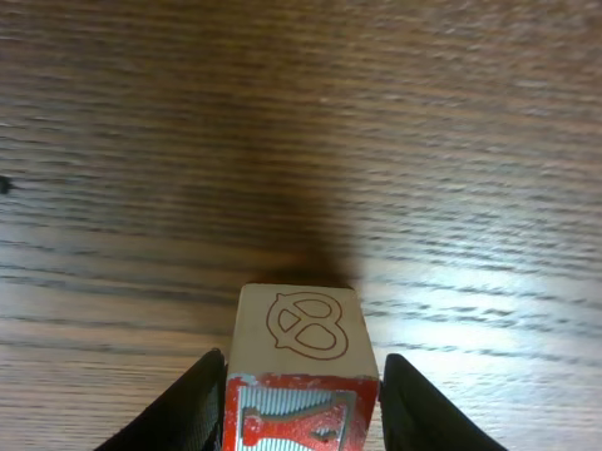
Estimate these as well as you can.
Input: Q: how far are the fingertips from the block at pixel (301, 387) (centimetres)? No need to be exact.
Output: 2cm
